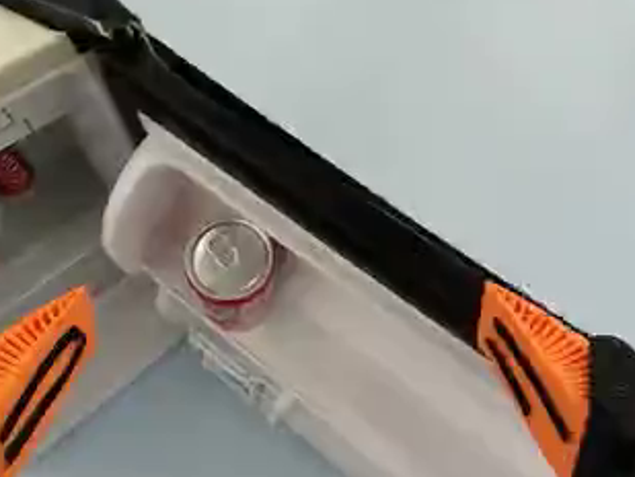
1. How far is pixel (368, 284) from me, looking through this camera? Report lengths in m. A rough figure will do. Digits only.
0.25
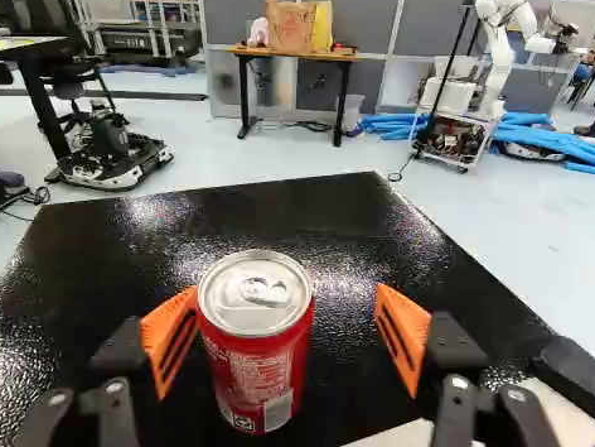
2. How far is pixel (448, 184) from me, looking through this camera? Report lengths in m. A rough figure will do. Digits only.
2.33
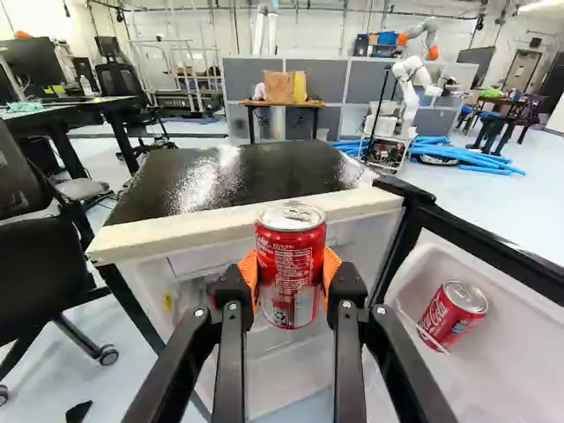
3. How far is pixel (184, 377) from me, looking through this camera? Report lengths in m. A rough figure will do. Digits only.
0.10
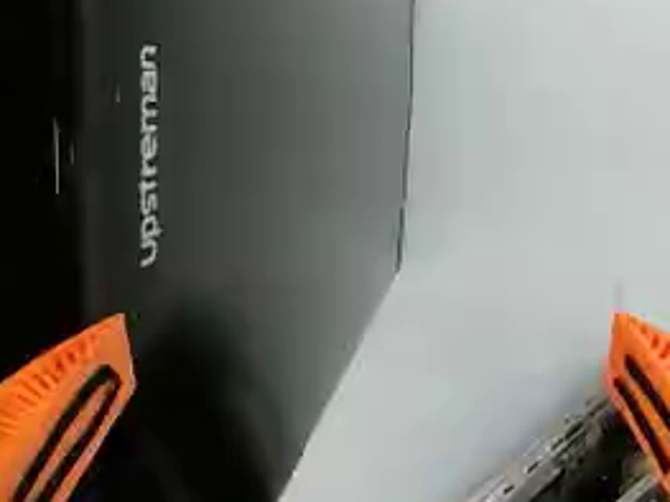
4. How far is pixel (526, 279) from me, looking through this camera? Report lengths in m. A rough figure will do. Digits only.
0.92
